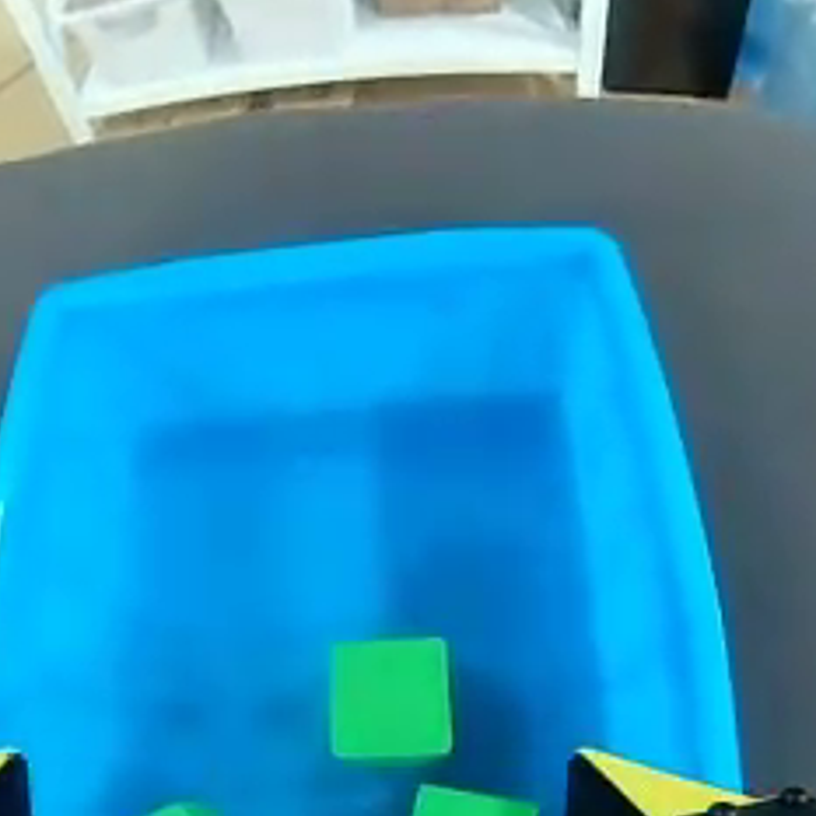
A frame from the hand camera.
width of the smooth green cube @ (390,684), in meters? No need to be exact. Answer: 0.03 meters
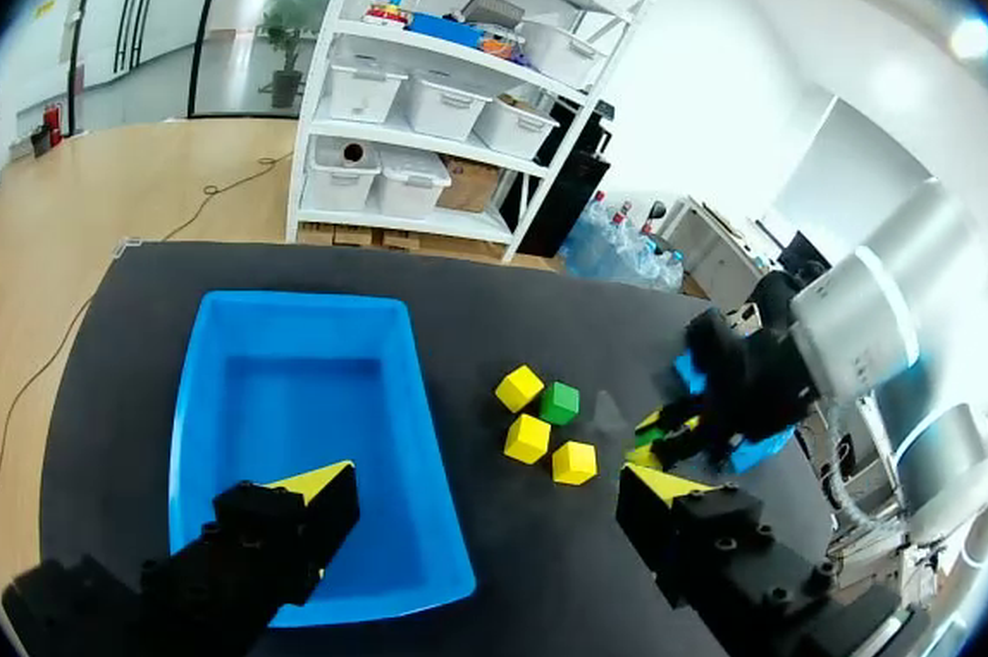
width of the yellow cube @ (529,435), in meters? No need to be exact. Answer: 0.04 meters
